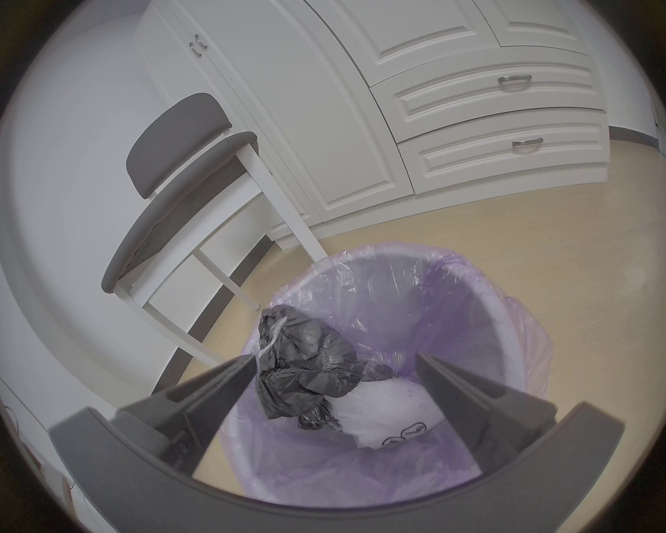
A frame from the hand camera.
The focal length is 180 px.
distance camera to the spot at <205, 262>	570 mm.
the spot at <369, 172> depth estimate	563 mm.
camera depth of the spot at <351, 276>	186 mm.
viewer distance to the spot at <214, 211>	233 mm.
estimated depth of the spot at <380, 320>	175 mm.
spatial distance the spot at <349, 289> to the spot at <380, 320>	44 mm.
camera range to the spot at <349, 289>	187 mm.
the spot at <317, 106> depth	445 mm.
